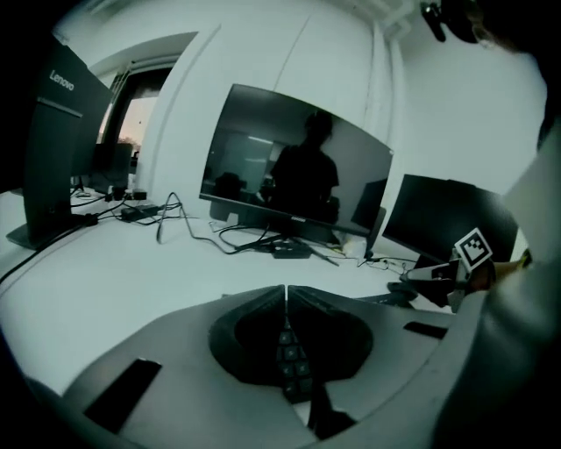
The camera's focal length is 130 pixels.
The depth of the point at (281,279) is 27.8 centimeters.
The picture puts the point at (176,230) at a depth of 33.4 centimeters.
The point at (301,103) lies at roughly 31.7 centimeters from the camera.
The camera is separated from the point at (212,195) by 35.2 centimeters.
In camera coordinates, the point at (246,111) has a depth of 30.5 centimeters.
